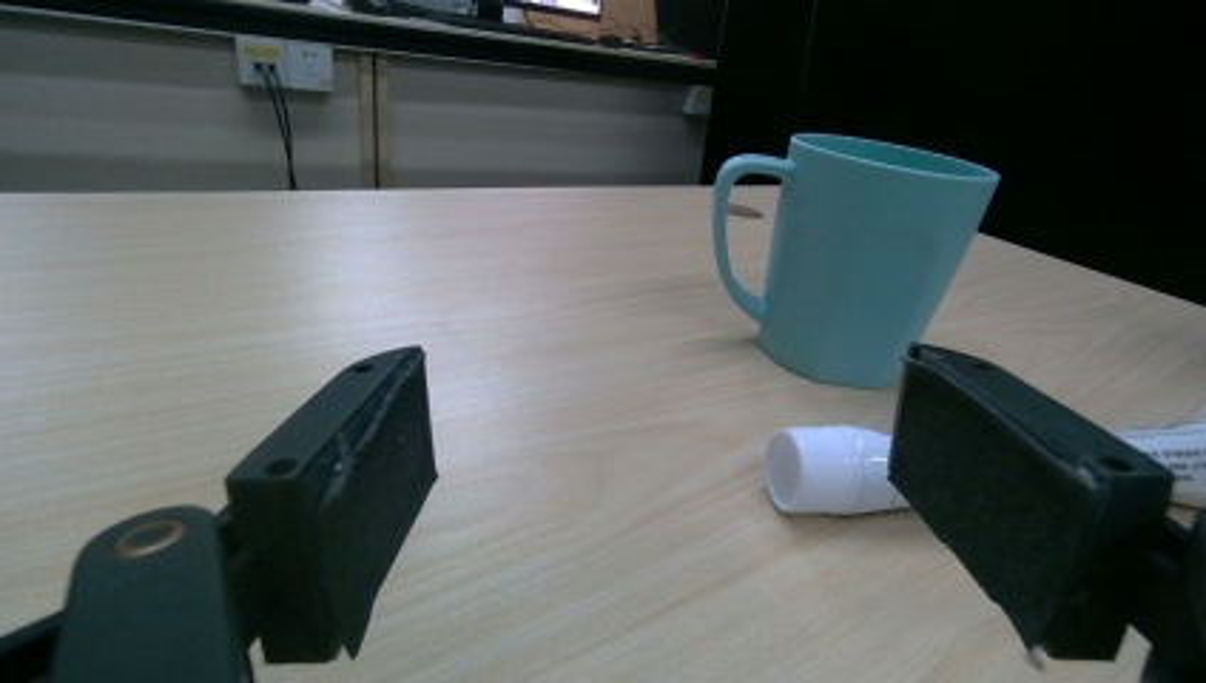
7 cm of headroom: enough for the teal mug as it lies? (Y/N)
N
